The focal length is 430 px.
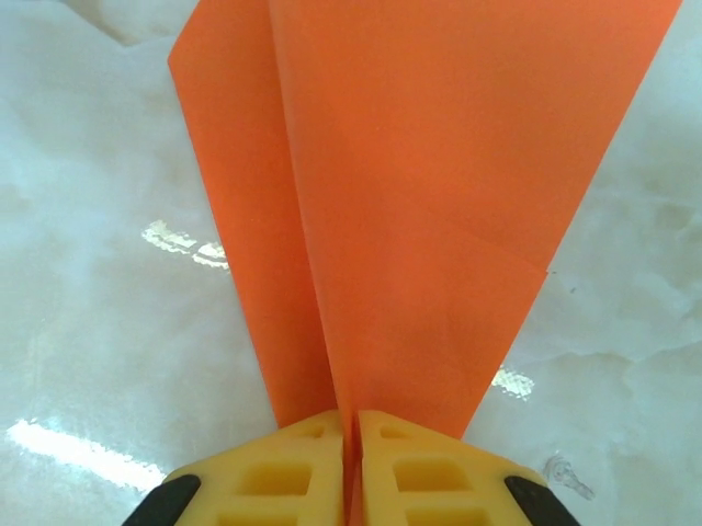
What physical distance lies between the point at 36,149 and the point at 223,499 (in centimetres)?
8.0

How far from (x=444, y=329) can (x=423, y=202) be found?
28mm

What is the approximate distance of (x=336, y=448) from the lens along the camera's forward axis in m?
0.072

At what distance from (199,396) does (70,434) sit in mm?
27

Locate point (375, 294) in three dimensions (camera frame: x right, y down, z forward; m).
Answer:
(0.005, 0.006, 0.094)

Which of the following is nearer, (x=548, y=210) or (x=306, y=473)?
(x=306, y=473)

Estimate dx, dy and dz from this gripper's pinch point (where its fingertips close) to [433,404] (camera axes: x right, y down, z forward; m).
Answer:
(0.018, -0.005, 0.002)

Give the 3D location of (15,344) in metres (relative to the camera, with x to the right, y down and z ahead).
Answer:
(-0.069, 0.016, 0.087)

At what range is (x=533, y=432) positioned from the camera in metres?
0.099

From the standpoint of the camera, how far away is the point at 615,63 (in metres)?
0.101

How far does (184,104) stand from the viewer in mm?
91

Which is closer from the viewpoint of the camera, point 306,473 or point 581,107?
point 306,473

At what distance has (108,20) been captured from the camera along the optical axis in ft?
0.297

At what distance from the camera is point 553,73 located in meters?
0.098

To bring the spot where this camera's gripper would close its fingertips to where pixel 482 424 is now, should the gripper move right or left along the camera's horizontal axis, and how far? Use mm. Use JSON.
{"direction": "right", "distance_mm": 29}

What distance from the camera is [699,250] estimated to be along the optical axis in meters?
0.105

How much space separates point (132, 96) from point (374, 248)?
0.061 meters

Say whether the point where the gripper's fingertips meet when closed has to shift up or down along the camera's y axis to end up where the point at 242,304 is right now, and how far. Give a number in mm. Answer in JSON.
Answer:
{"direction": "up", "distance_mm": 28}

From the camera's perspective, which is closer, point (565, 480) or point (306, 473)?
point (306, 473)

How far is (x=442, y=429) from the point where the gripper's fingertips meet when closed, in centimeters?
2.0

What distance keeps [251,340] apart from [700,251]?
110 millimetres

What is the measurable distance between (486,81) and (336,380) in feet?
0.241

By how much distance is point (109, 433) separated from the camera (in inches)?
3.49

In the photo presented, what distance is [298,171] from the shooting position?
9.2cm

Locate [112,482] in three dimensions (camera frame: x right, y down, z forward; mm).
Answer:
(-50, 45, 89)
